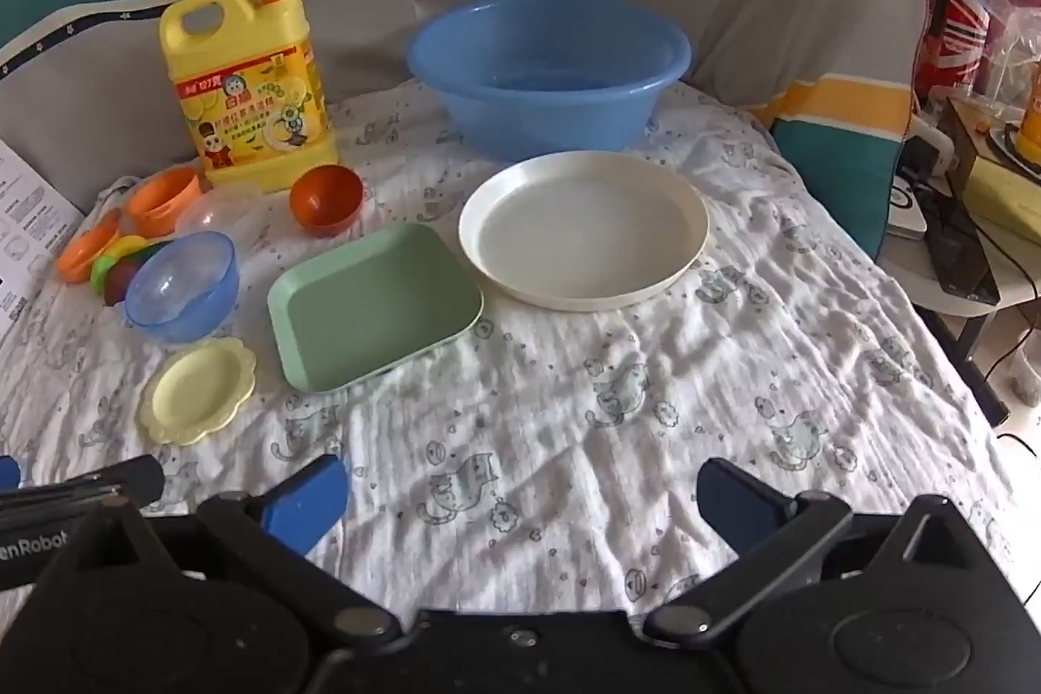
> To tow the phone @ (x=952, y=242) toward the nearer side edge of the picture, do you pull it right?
yes
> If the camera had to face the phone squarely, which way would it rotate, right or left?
right
